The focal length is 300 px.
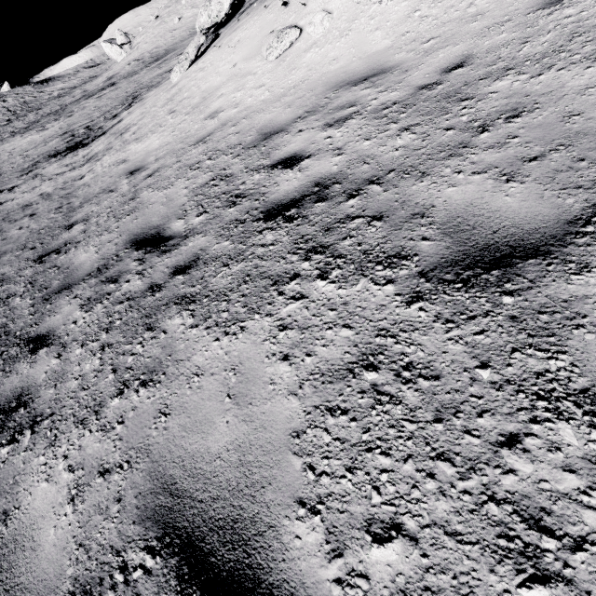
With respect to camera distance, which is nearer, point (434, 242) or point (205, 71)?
point (434, 242)

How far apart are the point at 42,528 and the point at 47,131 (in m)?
32.6

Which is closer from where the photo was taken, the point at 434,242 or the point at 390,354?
the point at 390,354

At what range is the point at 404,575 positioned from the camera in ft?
4.36

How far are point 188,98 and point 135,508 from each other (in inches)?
375

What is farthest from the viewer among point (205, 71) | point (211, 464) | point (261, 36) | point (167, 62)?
point (167, 62)

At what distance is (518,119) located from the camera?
271 cm

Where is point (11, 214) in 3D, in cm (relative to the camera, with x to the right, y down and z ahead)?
(-974, -283, 1013)

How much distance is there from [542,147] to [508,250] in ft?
3.71

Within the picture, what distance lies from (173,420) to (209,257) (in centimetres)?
186

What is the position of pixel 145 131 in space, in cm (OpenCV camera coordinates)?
(-445, -486, 871)

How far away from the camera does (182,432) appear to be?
2178 mm

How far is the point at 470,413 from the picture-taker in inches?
62.1

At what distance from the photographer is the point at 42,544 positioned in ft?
6.88

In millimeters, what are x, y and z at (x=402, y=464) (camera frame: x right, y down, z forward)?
(550, 873, 1565)

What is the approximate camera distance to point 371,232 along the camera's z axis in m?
2.61

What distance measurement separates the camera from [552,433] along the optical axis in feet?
4.63

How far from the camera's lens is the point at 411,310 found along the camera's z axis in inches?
80.4

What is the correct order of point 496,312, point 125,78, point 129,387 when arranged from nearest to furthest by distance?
point 496,312
point 129,387
point 125,78

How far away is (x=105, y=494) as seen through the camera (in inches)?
83.8

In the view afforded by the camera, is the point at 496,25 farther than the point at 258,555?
Yes

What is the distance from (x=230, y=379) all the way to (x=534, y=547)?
73.7 inches

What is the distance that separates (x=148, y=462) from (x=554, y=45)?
5.39 meters
